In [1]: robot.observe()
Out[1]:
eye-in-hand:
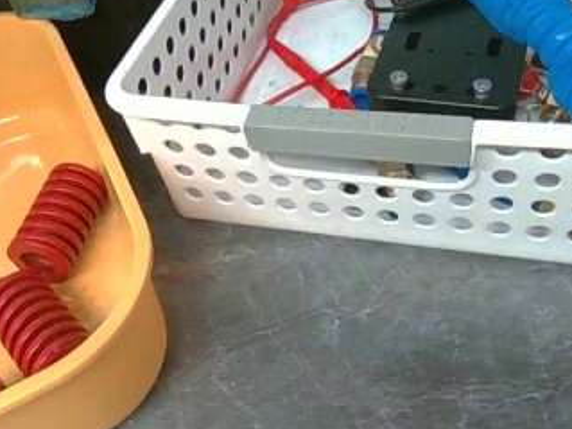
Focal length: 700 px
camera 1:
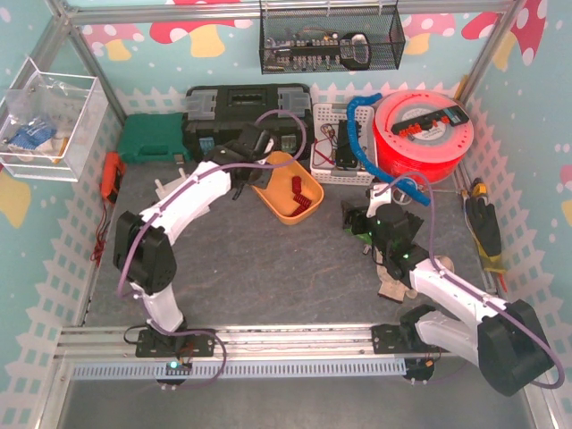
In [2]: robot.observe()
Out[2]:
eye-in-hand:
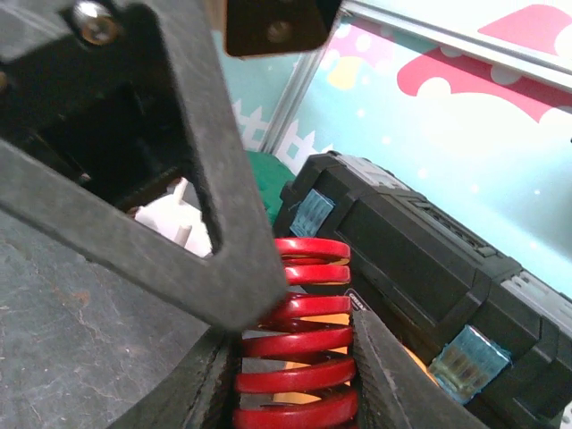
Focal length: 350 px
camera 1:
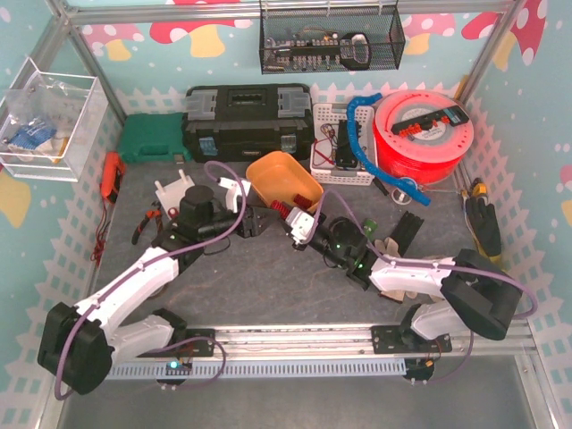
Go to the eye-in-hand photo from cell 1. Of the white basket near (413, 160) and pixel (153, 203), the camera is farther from pixel (153, 203).
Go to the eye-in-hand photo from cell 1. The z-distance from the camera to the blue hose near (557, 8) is 22.3 cm.
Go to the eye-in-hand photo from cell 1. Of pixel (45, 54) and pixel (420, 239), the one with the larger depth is pixel (45, 54).
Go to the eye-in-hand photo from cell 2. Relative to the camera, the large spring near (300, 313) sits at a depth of 8.4 cm.
